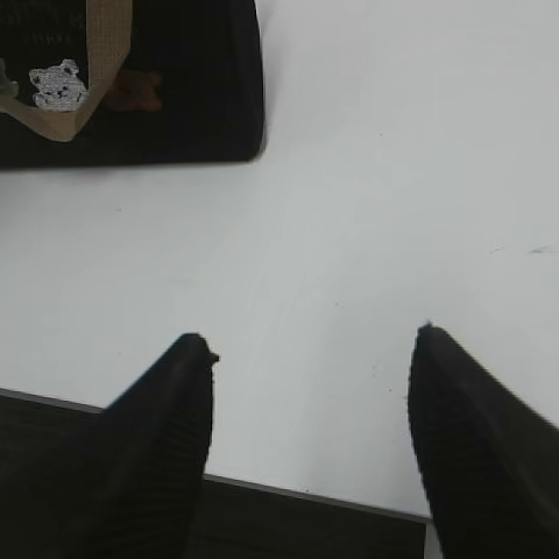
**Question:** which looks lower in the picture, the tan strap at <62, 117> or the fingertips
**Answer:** In the picture, the fingertips appear lower than the tan strap at <62, 117>.

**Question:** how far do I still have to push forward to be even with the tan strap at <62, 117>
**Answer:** Still 29.6 centimetres.

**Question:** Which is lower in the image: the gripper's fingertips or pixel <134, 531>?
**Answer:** In the image, pixel <134, 531> appears lower than the gripper's fingertips.

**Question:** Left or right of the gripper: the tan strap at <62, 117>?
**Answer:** The answer is left.

